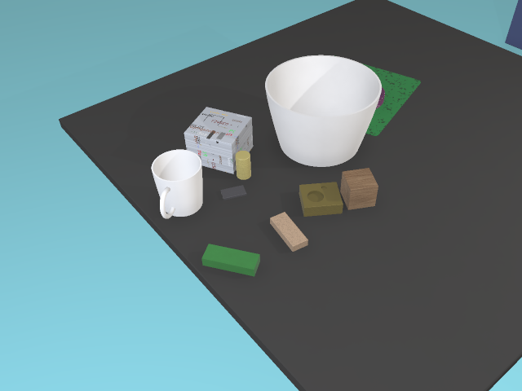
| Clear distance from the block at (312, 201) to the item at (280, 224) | 3.5cm |
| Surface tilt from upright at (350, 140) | 12° |
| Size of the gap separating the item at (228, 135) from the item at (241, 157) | 0.6cm |
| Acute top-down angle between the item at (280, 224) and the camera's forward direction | 28° |
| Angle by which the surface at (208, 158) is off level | 90° |
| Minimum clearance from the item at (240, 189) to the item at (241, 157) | 2.2cm |
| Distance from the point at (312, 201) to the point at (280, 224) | 9.2cm |
